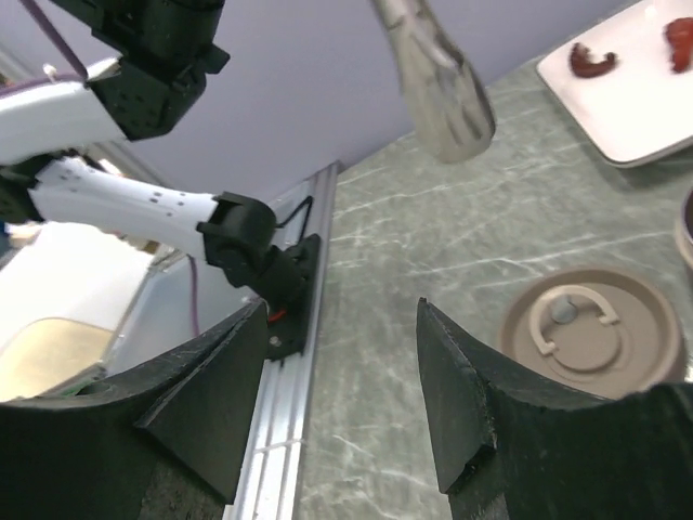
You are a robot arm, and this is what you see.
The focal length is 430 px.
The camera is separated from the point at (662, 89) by 39.4 centimeters.
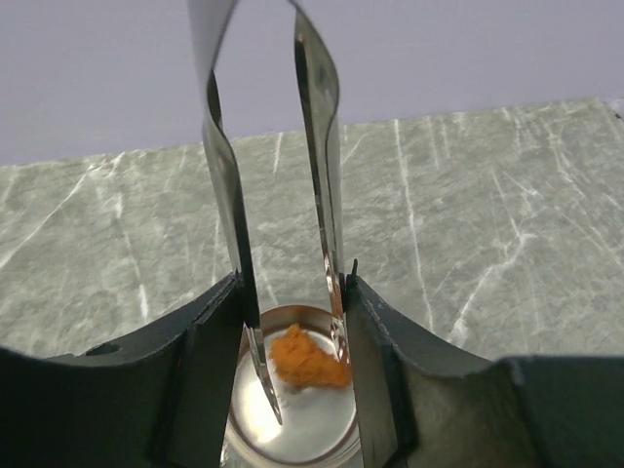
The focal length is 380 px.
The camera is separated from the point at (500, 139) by 48.6 centimeters.
